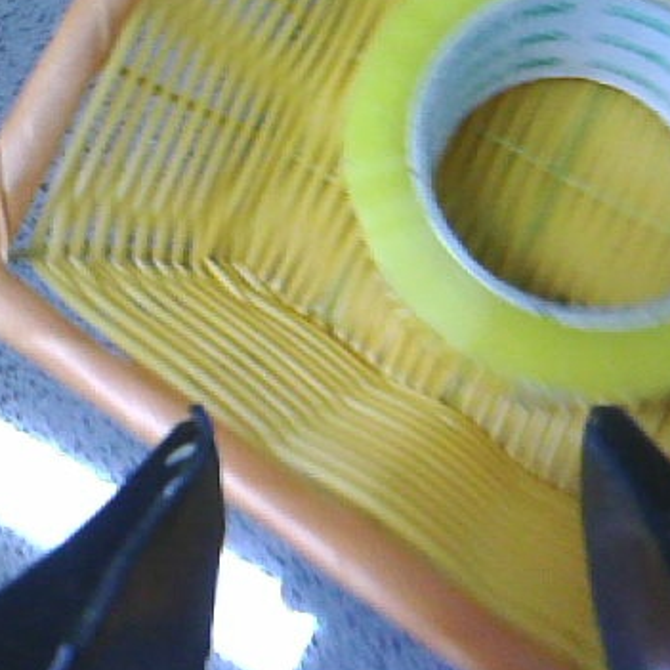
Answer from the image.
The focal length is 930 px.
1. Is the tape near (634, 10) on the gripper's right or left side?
right
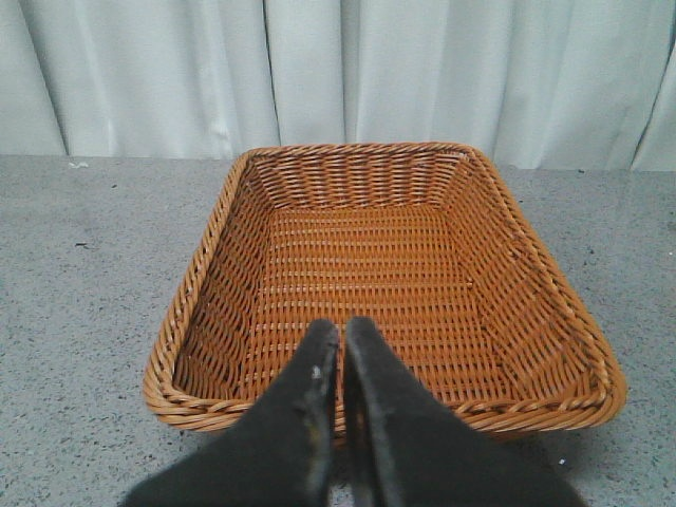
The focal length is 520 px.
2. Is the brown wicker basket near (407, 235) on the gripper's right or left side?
right
